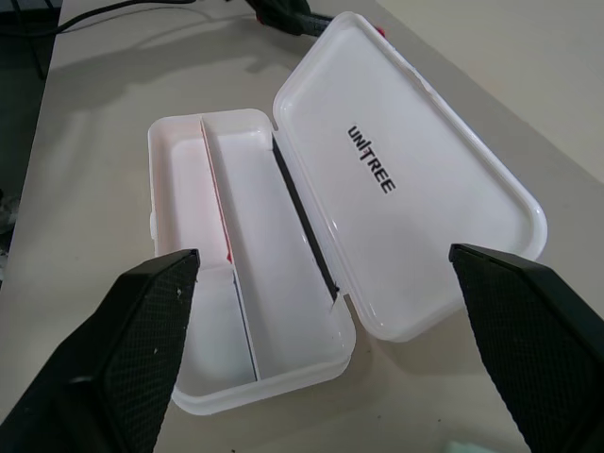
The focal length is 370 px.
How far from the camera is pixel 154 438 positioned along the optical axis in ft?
0.241

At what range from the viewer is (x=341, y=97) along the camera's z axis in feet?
0.723

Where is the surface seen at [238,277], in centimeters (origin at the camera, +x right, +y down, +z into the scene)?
(-3.3, 2.9, 20.9)

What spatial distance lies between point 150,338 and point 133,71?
1.146ft

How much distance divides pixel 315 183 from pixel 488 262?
5.88 inches

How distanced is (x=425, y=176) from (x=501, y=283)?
0.097 metres

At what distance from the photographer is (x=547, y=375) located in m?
0.065

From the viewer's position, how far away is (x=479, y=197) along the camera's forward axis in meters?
0.148

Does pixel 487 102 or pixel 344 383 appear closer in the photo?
pixel 344 383

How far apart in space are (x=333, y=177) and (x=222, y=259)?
0.080 metres

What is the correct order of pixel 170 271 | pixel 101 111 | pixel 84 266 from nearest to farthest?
pixel 170 271
pixel 84 266
pixel 101 111

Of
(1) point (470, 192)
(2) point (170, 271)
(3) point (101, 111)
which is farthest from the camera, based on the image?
(3) point (101, 111)

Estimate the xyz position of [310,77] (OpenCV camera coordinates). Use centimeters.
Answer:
(0.9, -9.8, 24.4)

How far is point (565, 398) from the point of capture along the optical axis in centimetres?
6.1

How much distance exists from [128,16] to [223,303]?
0.384 meters

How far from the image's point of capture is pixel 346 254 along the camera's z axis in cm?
19.7

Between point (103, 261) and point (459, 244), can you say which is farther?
point (103, 261)

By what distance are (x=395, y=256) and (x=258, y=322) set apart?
77 mm

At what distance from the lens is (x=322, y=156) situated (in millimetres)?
226

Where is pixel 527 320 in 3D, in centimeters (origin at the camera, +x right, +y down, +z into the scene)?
(4.4, 1.8, 7.0)

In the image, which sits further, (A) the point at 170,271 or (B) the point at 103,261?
(B) the point at 103,261

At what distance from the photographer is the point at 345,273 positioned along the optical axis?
0.195 meters

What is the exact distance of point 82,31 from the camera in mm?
392
